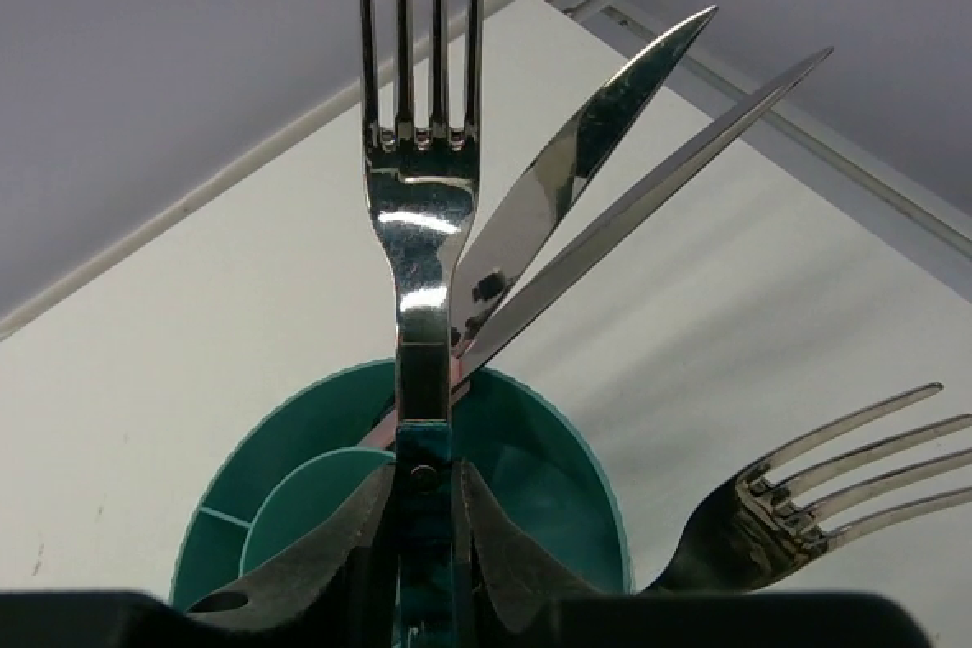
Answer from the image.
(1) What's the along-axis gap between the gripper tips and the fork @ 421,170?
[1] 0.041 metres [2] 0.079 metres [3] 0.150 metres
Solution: [1] 0.041 metres
